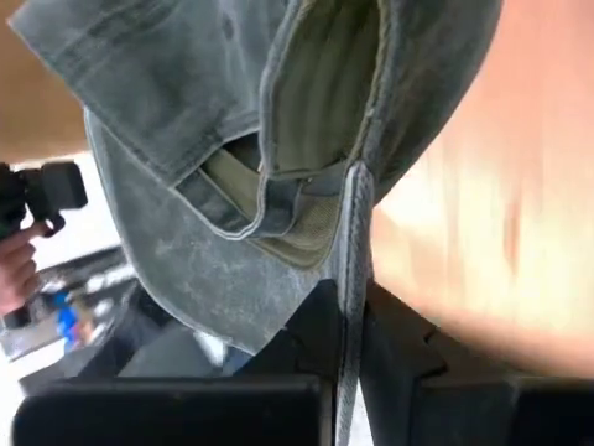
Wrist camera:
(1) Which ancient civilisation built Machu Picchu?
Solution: Machu Picchu was built by the Inca.
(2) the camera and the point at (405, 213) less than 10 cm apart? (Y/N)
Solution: N
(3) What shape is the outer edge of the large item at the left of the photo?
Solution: It is a smooth, rounded curve.
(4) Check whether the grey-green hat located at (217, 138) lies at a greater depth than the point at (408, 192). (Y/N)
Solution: N
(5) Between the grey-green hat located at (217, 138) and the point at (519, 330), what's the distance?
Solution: 23.0 cm
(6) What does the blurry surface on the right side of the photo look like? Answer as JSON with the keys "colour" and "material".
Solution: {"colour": "light orange-brown", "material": "wood"}
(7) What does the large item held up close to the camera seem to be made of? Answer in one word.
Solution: Fabric
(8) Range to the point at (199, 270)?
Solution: 18.7 cm
